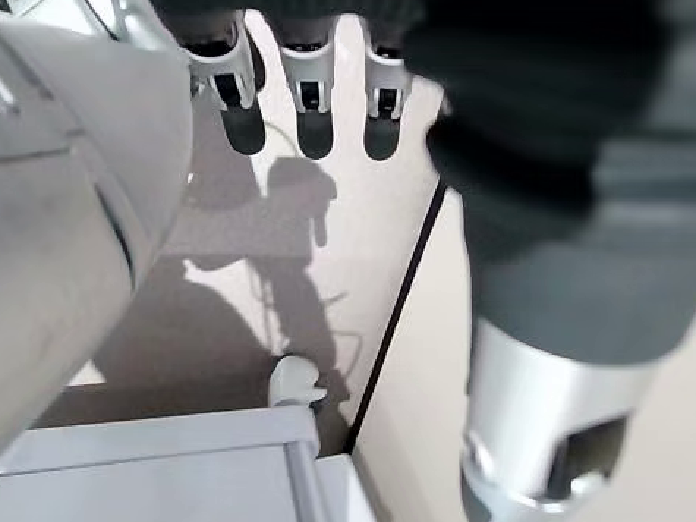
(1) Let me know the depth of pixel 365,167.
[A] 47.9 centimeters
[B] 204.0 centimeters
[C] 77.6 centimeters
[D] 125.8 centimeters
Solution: [C] 77.6 centimeters
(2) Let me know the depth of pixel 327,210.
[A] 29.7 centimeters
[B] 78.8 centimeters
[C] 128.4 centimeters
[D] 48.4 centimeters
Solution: [B] 78.8 centimeters
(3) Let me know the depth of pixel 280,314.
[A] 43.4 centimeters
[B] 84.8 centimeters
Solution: [B] 84.8 centimeters
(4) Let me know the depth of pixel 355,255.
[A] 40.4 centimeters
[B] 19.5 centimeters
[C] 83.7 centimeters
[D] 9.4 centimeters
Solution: [C] 83.7 centimeters
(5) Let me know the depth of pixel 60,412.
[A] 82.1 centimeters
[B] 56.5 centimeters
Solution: [A] 82.1 centimeters
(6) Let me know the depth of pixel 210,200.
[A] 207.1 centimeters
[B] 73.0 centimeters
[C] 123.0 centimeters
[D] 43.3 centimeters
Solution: [B] 73.0 centimeters
